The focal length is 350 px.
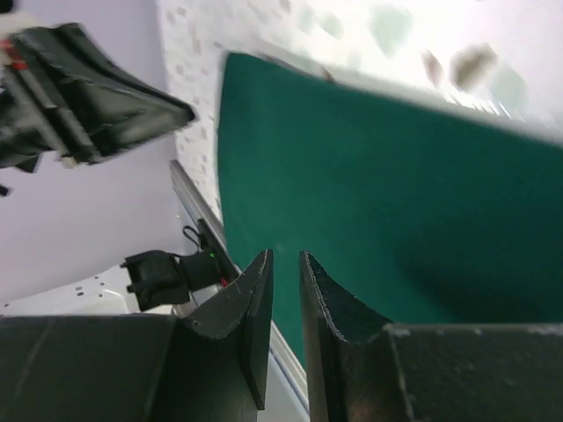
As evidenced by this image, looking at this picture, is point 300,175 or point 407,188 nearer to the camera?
point 407,188

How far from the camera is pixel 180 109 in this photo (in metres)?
0.266

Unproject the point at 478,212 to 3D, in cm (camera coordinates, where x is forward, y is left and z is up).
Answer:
(14.5, -8.0, 0.2)

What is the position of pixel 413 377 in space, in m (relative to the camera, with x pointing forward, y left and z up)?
(0.030, -0.011, -0.014)

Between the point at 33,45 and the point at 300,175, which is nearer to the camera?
the point at 300,175

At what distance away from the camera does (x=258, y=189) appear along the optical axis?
263 mm

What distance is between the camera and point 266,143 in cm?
24.1

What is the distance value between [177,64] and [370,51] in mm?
430

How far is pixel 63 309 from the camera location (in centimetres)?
46.2

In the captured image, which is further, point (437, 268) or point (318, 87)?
point (318, 87)

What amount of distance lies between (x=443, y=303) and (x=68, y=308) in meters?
0.488

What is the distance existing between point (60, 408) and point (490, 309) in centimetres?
15.7

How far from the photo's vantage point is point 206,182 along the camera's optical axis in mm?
567

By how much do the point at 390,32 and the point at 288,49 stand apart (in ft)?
0.341

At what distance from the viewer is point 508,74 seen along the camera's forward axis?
13.8 cm

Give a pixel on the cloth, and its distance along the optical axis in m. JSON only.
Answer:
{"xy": [396, 194], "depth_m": 0.171}

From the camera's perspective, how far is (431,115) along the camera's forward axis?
6.47 inches

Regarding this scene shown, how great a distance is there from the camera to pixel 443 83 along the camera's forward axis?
0.534 feet
